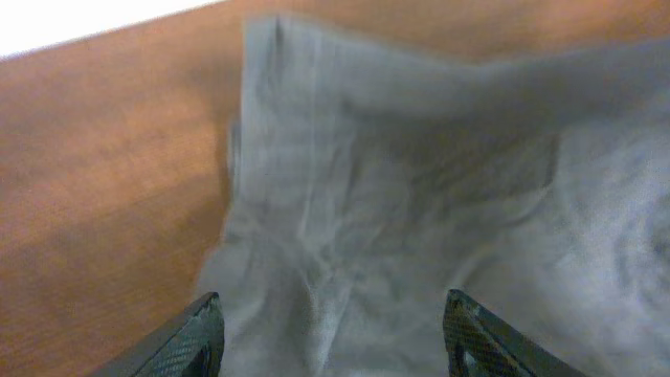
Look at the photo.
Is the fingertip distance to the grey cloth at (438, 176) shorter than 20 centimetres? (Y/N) Y
